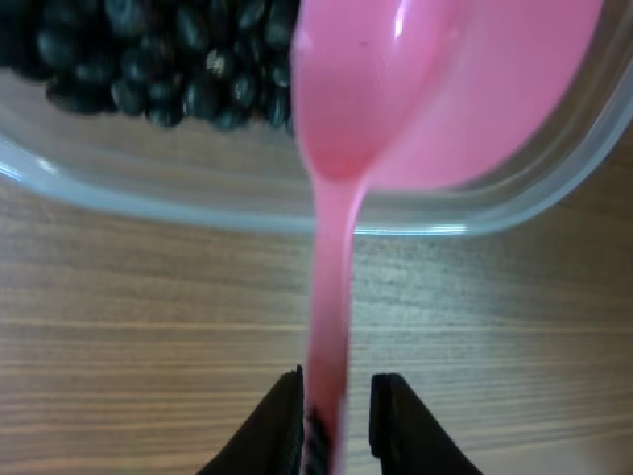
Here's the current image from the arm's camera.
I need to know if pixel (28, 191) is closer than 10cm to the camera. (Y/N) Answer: N.
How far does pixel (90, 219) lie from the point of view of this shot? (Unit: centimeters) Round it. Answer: 17cm.
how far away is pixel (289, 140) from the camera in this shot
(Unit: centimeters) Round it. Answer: 17cm.
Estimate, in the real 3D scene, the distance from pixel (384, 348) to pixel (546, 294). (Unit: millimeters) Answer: 106mm.
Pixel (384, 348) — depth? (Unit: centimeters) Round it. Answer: 25cm.
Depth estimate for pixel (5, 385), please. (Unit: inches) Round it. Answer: 8in.
